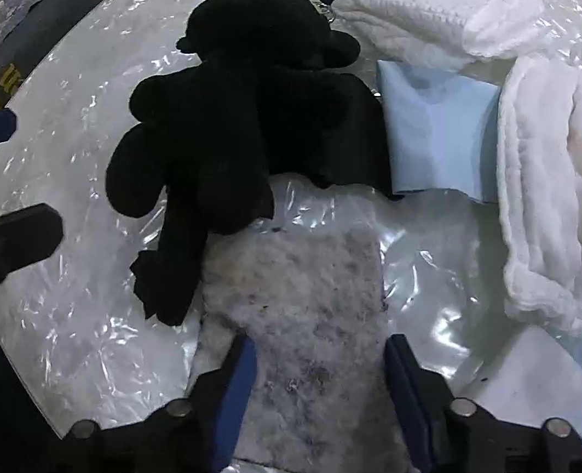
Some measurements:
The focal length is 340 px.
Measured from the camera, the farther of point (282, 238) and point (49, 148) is point (49, 148).
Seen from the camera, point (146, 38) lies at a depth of 8 in.
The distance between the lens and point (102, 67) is 8 in.
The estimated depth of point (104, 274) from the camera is 6 in.
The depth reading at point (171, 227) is 5 in.
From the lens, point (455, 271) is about 5 in away.
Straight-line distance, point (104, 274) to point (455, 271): 6 in.
